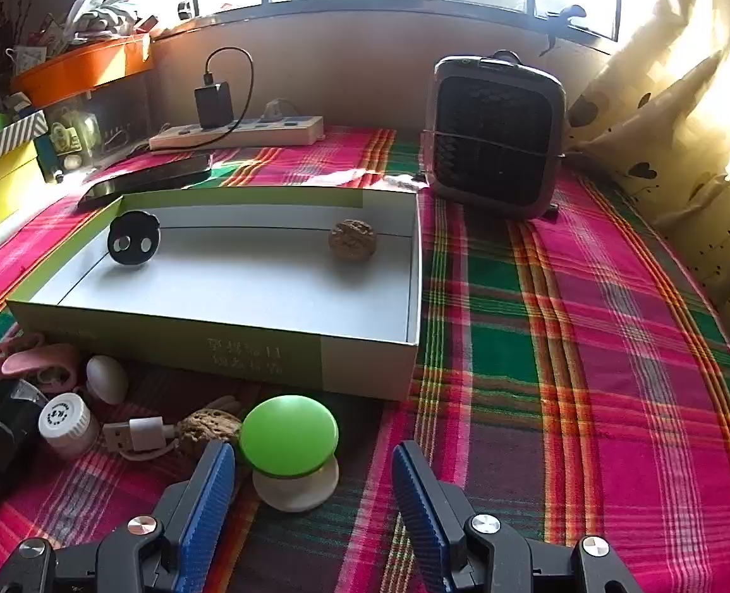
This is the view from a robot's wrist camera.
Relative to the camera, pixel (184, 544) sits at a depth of 6 cm.
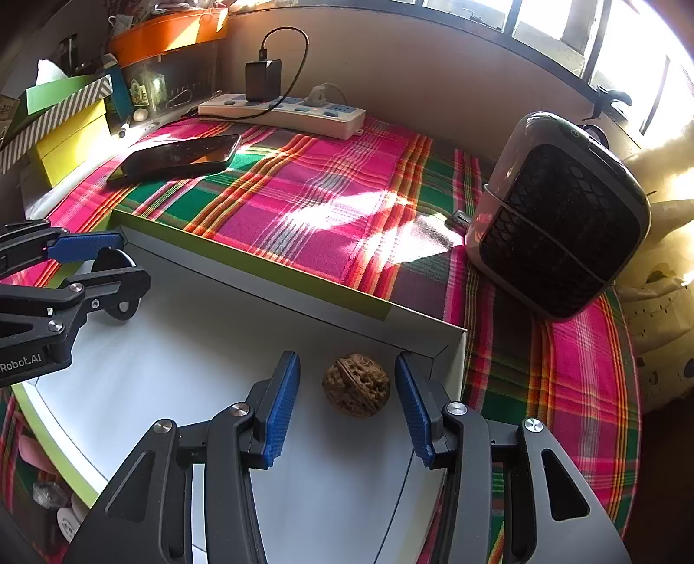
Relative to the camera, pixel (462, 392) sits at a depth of 13 cm.
